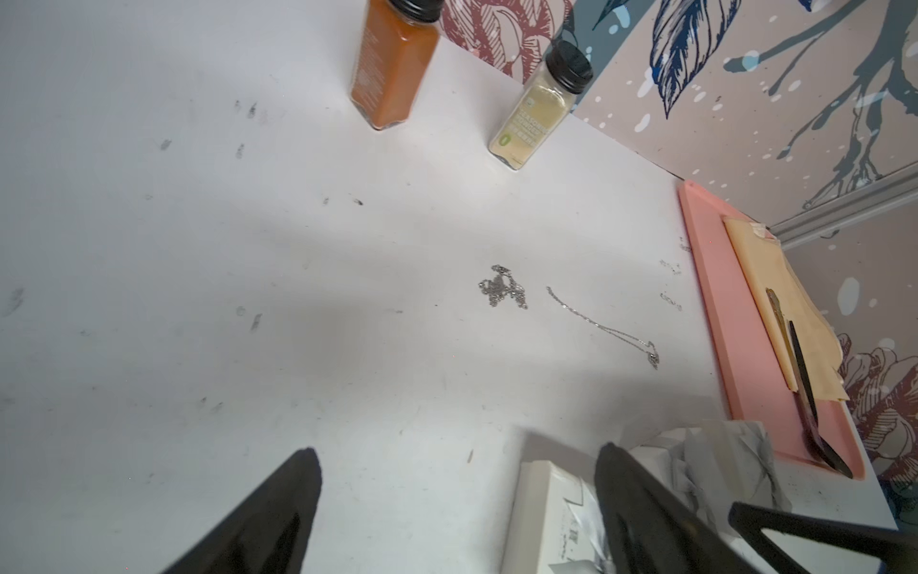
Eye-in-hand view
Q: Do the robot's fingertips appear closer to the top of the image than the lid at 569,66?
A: no
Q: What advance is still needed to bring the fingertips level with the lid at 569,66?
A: 0.251 meters
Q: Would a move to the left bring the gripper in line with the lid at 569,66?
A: no
